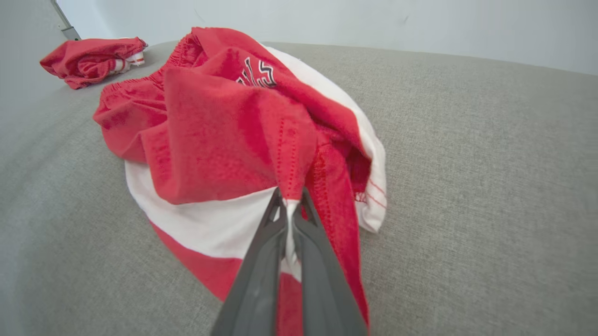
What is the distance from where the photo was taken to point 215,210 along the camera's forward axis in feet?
0.445

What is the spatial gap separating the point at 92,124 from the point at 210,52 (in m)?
0.163

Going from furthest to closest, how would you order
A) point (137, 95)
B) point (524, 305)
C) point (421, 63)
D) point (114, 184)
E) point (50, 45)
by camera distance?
point (50, 45)
point (421, 63)
point (137, 95)
point (114, 184)
point (524, 305)

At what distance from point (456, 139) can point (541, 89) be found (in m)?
0.138

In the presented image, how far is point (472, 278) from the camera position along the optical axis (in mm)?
104

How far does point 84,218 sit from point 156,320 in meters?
0.107

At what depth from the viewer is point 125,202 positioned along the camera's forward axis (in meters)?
0.167

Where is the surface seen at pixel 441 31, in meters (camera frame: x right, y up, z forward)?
(0.278, 0.262, 0.430)

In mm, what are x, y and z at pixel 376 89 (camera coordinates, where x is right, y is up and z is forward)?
(77, 75, 220)

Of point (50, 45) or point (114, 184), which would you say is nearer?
point (114, 184)

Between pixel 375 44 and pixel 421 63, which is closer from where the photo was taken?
pixel 421 63

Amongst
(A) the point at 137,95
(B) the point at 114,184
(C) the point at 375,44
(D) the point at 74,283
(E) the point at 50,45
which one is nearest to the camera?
(D) the point at 74,283

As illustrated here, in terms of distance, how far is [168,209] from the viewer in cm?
15.1

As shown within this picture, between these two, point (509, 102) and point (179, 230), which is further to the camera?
point (509, 102)

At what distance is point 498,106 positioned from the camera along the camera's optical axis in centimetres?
18.7

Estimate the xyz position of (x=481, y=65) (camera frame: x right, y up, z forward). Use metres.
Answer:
(0.217, 0.120, 0.260)

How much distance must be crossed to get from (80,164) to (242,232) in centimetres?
19.3

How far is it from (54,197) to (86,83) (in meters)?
0.246

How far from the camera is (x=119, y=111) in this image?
0.616ft

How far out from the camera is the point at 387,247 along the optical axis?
11.9 centimetres

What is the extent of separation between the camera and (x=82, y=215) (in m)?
0.168

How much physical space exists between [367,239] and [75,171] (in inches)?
10.01

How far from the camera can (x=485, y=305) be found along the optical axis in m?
0.097
